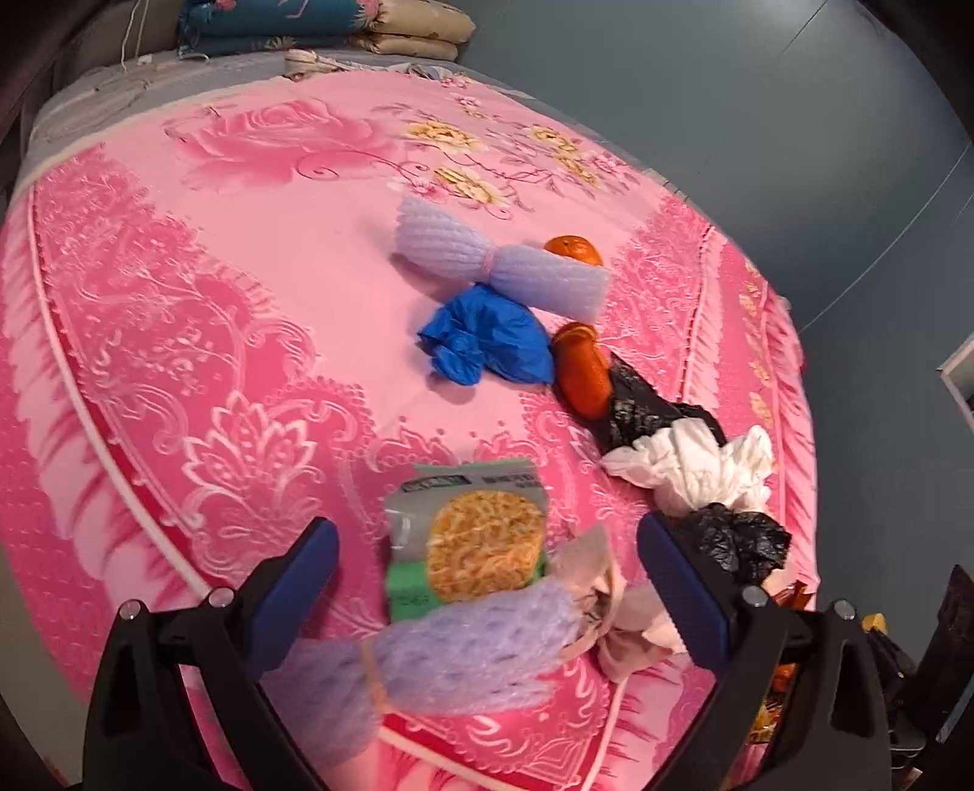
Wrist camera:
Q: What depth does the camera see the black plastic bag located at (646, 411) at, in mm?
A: About 219 mm
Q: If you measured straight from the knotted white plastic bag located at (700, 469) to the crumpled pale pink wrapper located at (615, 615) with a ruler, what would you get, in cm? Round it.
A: About 11 cm
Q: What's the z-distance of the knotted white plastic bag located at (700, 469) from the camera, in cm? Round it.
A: About 20 cm
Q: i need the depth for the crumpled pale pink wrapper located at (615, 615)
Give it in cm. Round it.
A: About 14 cm
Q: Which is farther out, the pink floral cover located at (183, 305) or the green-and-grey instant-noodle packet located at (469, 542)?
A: The pink floral cover
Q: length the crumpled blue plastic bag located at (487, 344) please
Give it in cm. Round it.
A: About 8 cm
